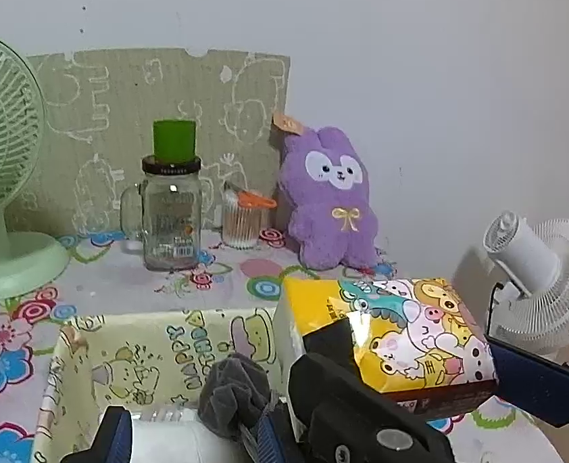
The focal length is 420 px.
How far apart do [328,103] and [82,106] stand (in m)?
0.379

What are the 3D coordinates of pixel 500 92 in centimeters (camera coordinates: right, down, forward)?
(46.2, -30.5, 75.9)

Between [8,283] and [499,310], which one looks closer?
[8,283]

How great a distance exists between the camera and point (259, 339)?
11.41 inches

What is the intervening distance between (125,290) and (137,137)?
0.245 metres

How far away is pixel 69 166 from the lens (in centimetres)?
56.4

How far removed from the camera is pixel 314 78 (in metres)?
0.638

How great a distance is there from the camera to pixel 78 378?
23.0 centimetres

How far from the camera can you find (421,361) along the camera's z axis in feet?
0.403

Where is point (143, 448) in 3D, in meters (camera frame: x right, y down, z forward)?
(-0.078, 0.124, 0.205)

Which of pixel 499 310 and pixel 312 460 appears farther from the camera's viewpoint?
pixel 499 310

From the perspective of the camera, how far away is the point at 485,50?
0.712 m

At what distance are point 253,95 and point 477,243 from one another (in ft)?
1.956

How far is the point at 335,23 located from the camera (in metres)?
0.613

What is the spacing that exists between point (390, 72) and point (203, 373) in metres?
0.598

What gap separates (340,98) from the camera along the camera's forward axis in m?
0.664

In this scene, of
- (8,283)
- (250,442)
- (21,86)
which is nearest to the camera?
(250,442)

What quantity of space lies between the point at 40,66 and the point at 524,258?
0.857 m

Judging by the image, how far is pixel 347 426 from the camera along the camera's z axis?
0.081m

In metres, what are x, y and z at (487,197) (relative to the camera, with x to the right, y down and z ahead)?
(0.453, -0.093, 0.846)

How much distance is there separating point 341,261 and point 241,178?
206 millimetres

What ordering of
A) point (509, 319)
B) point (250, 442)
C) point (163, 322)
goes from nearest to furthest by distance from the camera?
point (250, 442) → point (163, 322) → point (509, 319)

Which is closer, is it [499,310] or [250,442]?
[250,442]
